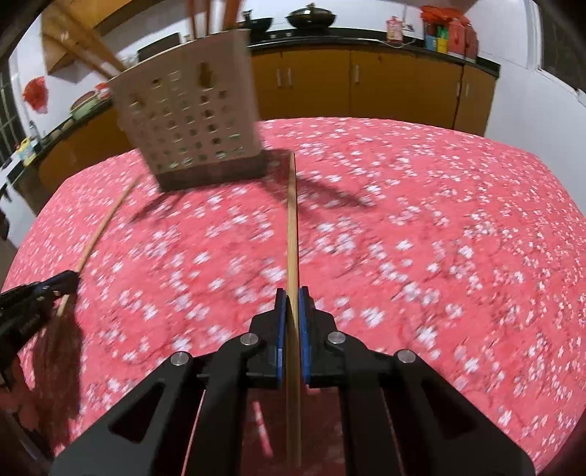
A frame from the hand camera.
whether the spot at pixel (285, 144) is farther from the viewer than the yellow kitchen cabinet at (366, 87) Nope.
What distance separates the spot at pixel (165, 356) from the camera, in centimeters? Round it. The camera is separated from the spot at pixel (165, 356) by 11 centimeters.
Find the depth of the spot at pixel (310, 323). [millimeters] The distance from the camera to the spot at pixel (310, 323) is 81 millimeters.
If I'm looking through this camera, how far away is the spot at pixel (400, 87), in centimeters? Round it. The camera is separated from the spot at pixel (400, 87) by 103 centimeters.
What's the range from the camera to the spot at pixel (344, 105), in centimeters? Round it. From the viewpoint of this photo, the spot at pixel (344, 105) is 116 centimeters away.
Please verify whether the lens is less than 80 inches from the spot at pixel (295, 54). Yep.
